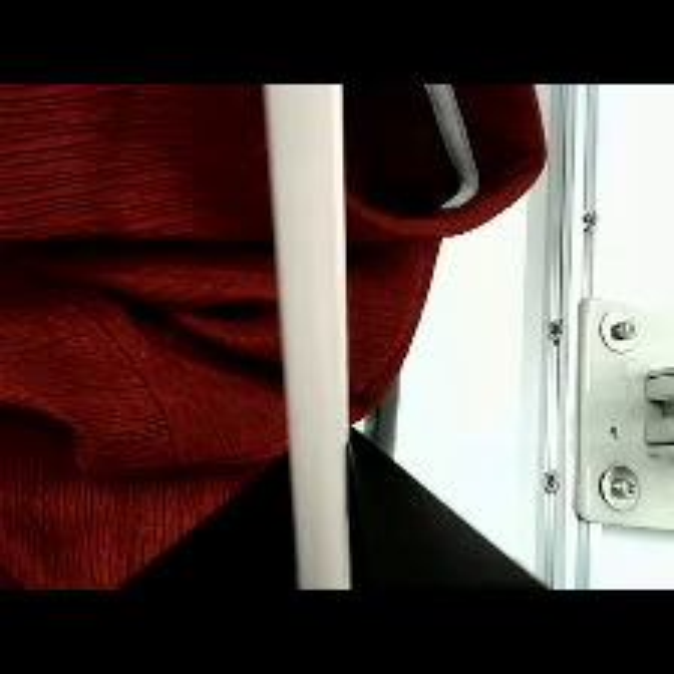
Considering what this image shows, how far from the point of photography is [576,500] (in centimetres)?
30.7

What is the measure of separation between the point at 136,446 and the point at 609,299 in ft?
0.785

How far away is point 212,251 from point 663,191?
0.271m

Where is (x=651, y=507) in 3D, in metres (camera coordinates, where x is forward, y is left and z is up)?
(0.312, -0.146, -0.068)

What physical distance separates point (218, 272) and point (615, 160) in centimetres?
25.2

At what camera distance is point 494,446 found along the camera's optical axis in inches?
12.34

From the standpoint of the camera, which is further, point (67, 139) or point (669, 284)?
point (669, 284)

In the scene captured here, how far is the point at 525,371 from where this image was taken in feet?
1.070

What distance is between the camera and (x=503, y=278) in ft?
1.094

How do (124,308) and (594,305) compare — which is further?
(594,305)

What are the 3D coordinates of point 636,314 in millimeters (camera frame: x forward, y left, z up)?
(331, -148, 16)

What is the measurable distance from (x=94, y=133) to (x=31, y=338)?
0.216ft

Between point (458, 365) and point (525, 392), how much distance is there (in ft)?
0.114

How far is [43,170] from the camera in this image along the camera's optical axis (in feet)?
0.603

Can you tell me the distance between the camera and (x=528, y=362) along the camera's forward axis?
1.075 ft

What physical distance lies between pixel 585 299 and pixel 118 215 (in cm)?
22.7

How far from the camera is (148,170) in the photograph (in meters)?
0.191

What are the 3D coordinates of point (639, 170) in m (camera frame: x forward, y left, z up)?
(0.374, -0.169, 0.093)

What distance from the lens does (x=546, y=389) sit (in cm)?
32.4

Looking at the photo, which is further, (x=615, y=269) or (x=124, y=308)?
(x=615, y=269)

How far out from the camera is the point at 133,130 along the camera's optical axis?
18.8 centimetres
